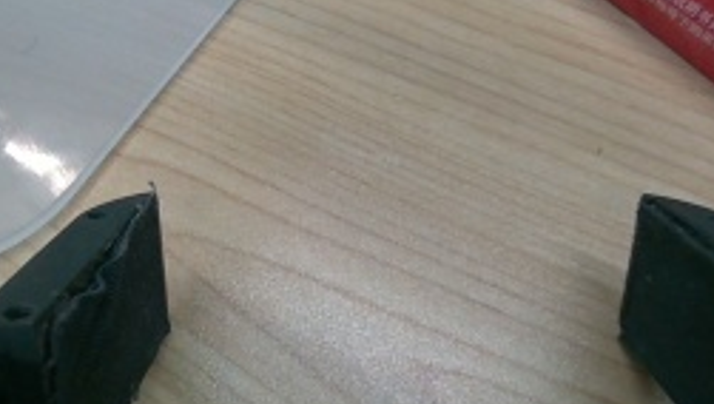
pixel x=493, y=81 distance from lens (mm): 129
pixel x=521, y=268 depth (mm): 109
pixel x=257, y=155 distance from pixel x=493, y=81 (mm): 51
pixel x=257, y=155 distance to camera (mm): 119
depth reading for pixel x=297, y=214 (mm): 113
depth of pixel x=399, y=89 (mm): 127
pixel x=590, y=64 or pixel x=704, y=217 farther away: pixel x=590, y=64
